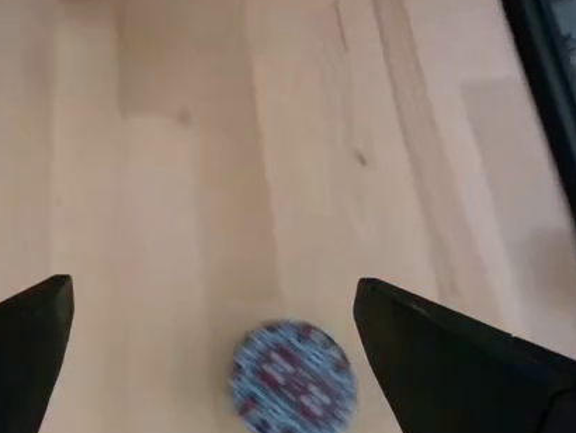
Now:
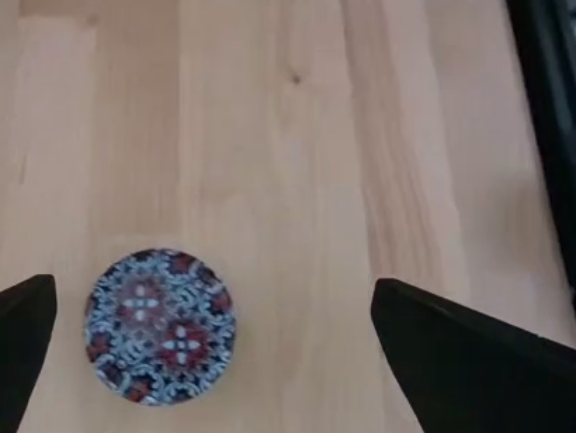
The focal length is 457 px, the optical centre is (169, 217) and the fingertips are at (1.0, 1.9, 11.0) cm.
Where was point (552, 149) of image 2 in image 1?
out of view
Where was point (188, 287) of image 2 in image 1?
[315, 352]
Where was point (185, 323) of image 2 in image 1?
[316, 382]
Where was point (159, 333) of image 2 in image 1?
[297, 392]
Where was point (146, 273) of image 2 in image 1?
[280, 343]
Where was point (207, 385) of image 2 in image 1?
[339, 432]
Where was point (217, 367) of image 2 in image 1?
[346, 417]
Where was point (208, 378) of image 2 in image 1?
[340, 426]
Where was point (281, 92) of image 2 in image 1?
[352, 173]
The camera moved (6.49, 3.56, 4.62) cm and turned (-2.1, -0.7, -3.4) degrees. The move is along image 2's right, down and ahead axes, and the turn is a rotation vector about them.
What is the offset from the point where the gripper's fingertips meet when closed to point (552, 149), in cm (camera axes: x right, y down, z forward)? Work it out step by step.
In image 1: out of view, so can't triangulate
Estimated depth ~ 24.0 cm
Right of the camera ~ 20.4 cm
Down from the camera ~ -3.6 cm
Offset = (right, down, depth) - fingertips = (20.4, -3.6, 24.0) - (1.0, 1.9, 11.0) = (19.4, -5.5, 13.0) cm
Between the fingers? no
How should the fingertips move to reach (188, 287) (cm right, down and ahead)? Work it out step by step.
In image 1: (315, 352)
Lens distortion: small
Without the rotation = (315, 352) rotated by (2.1, 0.7, 3.4) degrees = (312, 343)
Disparity in x = 312 - 188 = 124 px
Pixels from centre = 312 - 169 = 143 px
Depth = (focal length * move right - pixels from centre * move ahead) / disparity = (457 * 6.49 - 143 * 4.62) / 124 = (2965.93 - 660.66) / 124 = 2305.27 / 124 = 18.6 cm
Right of the camera = (x - centre x) * depth / focal length = (188 - 169) * 18.6 / 457 = 0.8 cm
Down from the camera = (y - centre y) * depth / focal length = (287 - 217) * 18.6 / 457 = 2.8 cm
Offset = (right, down, depth) - fingertips = (0.8, 2.8, 18.6) - (1.0, 1.9, 11.0) = (-0.2, 0.9, 7.6) cm
Between the fingers? no
